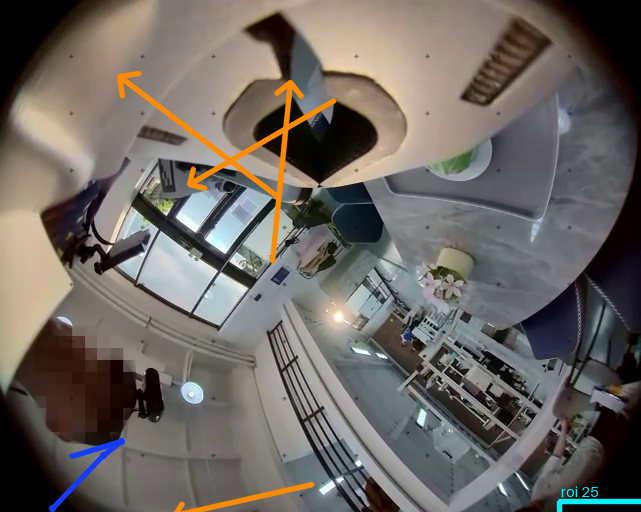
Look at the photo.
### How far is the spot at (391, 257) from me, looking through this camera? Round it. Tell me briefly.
The depth of the spot at (391, 257) is 3.5m.

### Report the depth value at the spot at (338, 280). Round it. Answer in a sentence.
The range from the camera to the spot at (338, 280) is 4.2m.

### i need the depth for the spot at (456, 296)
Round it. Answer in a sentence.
The estimated depth of the spot at (456, 296) from the camera is 0.4m.

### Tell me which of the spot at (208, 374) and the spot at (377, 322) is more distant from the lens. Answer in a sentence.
Comparing the spot at (377, 322) and the spot at (208, 374), the more distant object is the spot at (377, 322).

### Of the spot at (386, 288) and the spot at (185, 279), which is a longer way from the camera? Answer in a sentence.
Of the spot at (386, 288) and the spot at (185, 279), the one sitting further away is the spot at (386, 288).

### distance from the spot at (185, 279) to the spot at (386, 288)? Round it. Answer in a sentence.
The actual distance between the spot at (185, 279) and the spot at (386, 288) is close to 6.5m.

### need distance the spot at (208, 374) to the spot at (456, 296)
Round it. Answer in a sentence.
In the real scene, the spot at (208, 374) and the spot at (456, 296) are separated by 5.9m, point to point.

